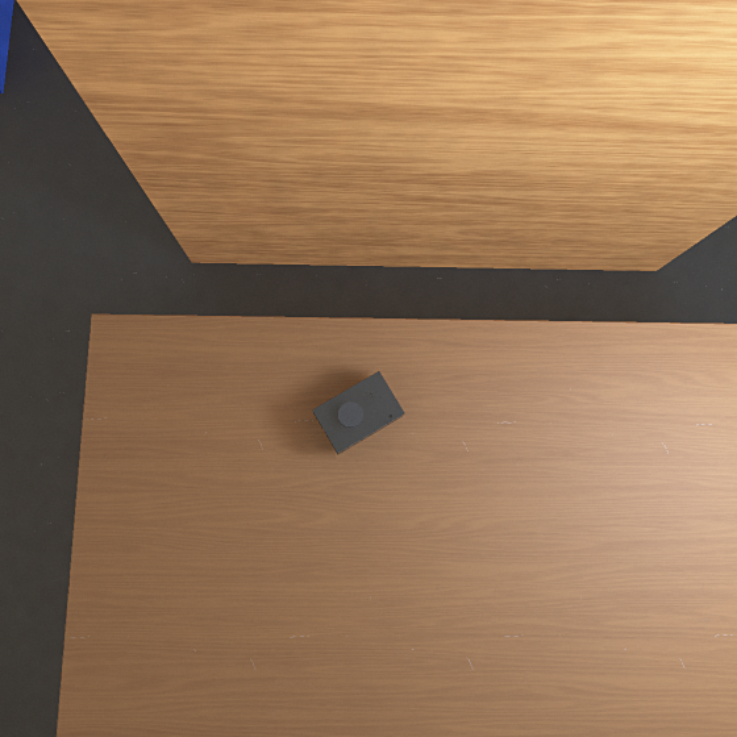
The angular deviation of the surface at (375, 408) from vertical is 90°.
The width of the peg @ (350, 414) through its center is 40 millimeters.
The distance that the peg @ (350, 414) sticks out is 8 millimeters.
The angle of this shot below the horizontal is 79°.
